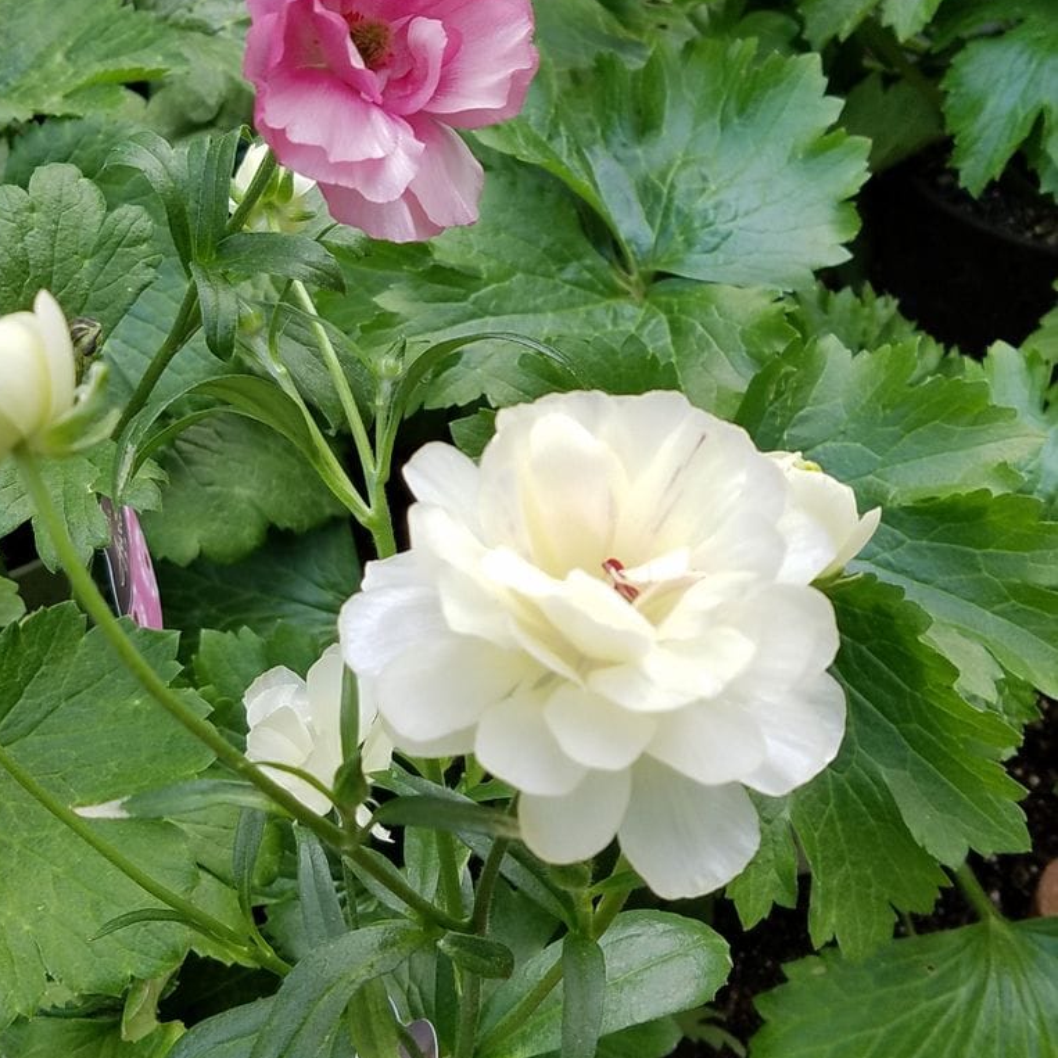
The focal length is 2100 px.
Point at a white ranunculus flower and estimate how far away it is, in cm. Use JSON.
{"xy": [606, 628], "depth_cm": 31.7}
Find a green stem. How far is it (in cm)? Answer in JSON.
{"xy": [190, 716], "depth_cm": 35.0}
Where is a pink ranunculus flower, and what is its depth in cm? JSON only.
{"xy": [382, 40], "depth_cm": 41.6}
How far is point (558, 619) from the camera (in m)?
0.320
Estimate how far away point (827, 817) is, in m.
0.574
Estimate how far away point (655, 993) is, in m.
0.477
